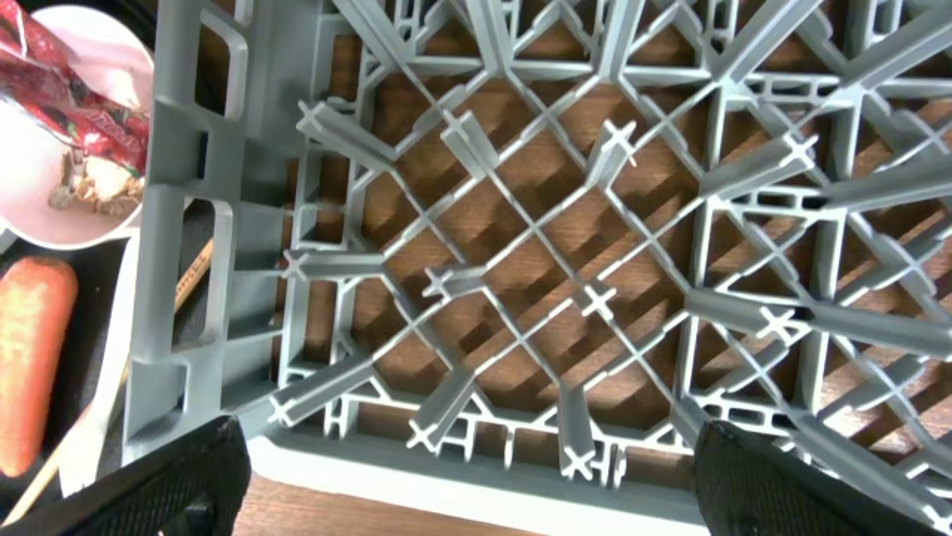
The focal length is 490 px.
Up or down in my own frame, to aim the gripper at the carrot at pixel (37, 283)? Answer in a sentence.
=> Shift down.
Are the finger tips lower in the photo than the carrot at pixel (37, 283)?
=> Yes.
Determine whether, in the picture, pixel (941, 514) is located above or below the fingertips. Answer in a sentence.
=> In the picture, pixel (941, 514) is below the fingertips.
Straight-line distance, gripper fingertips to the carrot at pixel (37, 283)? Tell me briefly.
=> 303 millimetres in a straight line.
